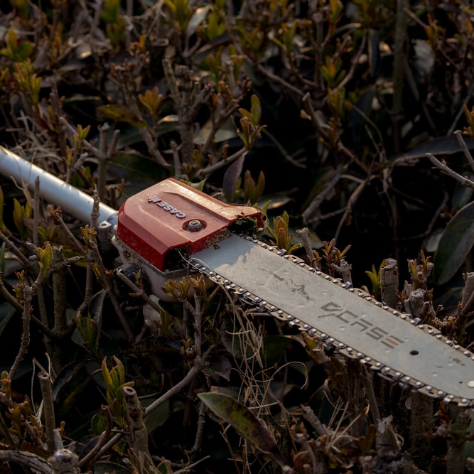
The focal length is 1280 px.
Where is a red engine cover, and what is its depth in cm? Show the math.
Location: (174, 220)
Edges: (117, 227), (258, 210)
Apparent size = sqrt((258 - 117)^2 + (227 - 210)^2) = 142 px
Physical size: about 12.4 cm
Distance = focal length * physical size / apparent size = 1280 * 12.4 / 142 = 111.8 cm
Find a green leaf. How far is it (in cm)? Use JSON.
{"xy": [461, 237], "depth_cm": 124.3}
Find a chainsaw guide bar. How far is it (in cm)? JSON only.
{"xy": [298, 293], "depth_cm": 104.6}
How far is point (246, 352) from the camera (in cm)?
112.6
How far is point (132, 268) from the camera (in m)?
1.118
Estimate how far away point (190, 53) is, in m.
1.515
